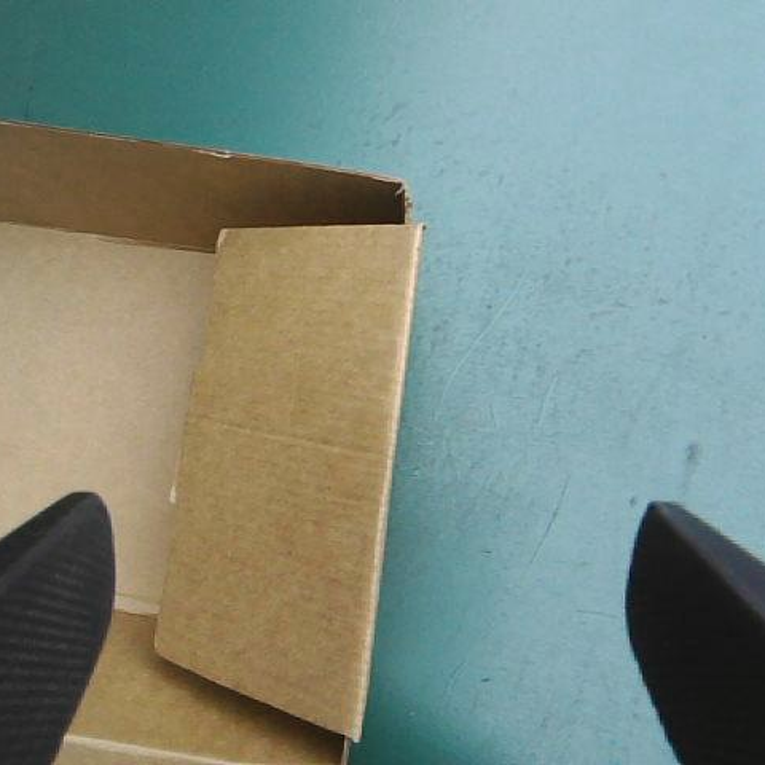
The lateral shift required before the jaws line up with the box at (53, 278) is 16.4 cm left.
The approach depth from the fingertips to the box at (53, 278) is about 29.3 cm.
